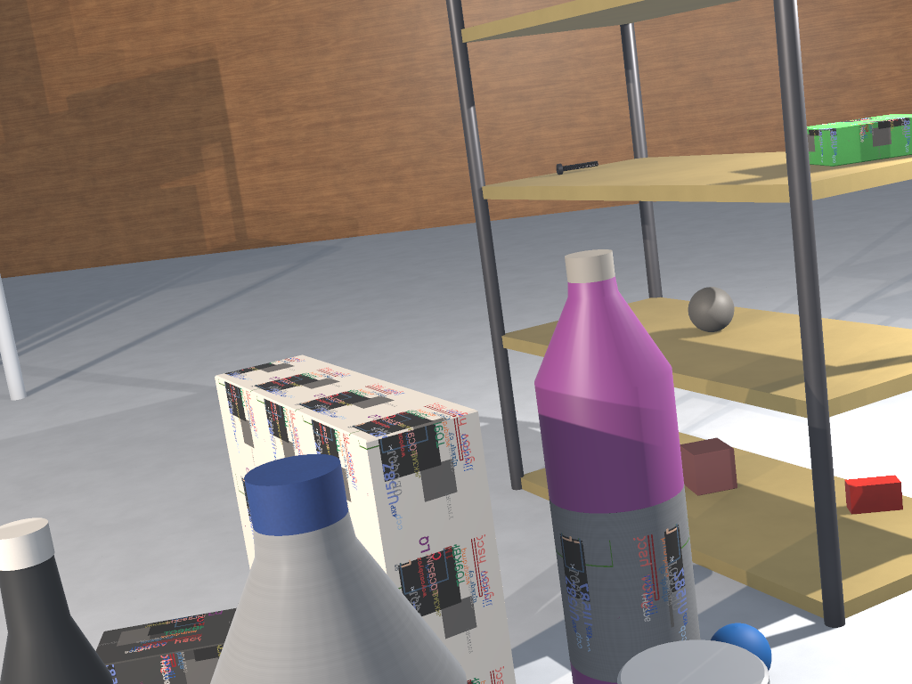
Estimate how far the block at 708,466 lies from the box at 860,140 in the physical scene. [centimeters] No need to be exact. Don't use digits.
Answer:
thirty-seven centimetres
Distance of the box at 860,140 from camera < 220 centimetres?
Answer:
yes
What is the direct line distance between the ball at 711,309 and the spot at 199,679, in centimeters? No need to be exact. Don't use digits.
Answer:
fifty-six centimetres
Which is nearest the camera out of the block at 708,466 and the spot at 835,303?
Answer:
the block at 708,466
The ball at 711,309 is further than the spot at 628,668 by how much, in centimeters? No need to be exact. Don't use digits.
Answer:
forty-six centimetres
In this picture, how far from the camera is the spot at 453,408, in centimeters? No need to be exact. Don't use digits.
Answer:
fifty centimetres
